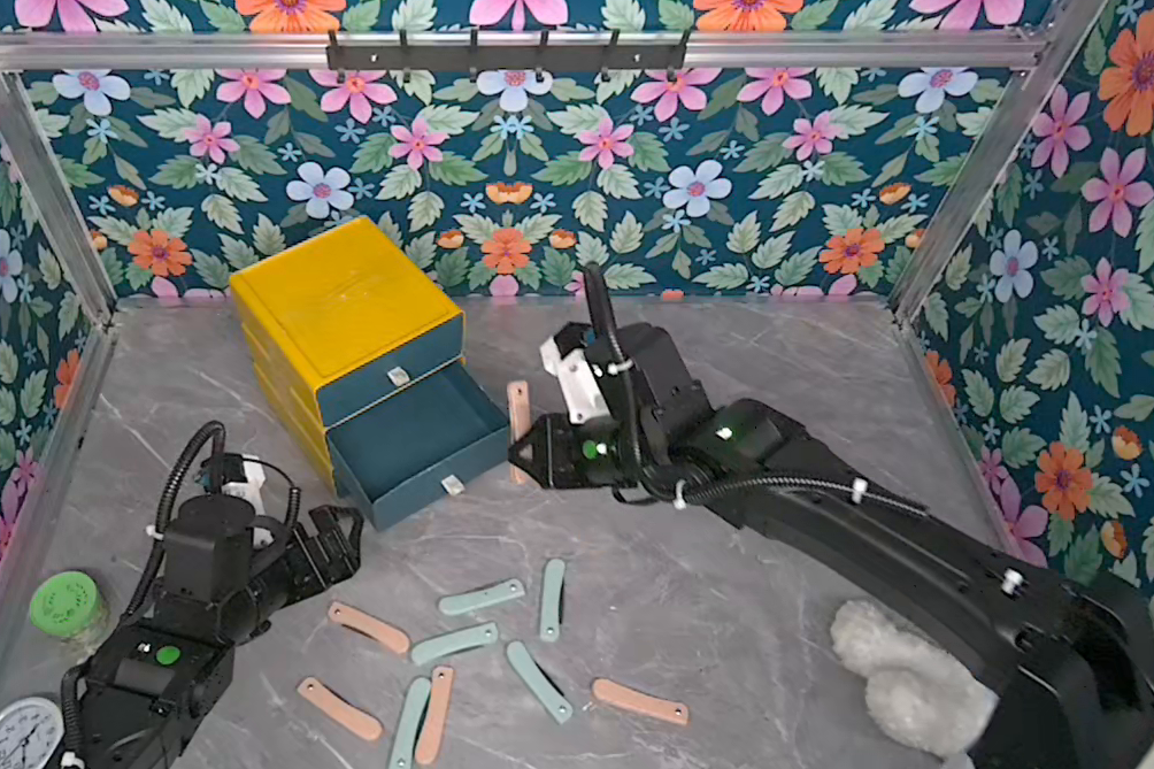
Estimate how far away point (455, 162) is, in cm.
108.0
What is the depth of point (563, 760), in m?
0.833
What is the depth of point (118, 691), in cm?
55.7
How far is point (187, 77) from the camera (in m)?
0.993
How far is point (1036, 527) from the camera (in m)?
1.001
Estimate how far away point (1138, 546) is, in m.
0.858
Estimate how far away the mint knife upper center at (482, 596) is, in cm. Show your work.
Edge pixels: (441, 607), (524, 586)
Physical span ≈ 9.6 cm
Apparent span = √((524 - 441)² + (607 - 586)²) = 86 px
Focal length ≈ 840 px
Depth = focal length × physical span / apparent span = 840 × 9.6 / 86 = 93.8 cm
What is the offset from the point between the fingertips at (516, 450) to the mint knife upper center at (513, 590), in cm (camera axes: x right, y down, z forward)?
0.4, 16.7, 12.3
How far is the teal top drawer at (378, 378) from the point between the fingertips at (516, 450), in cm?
17.2
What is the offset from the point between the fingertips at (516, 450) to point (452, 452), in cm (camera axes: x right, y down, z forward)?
-6.3, 0.8, 7.2
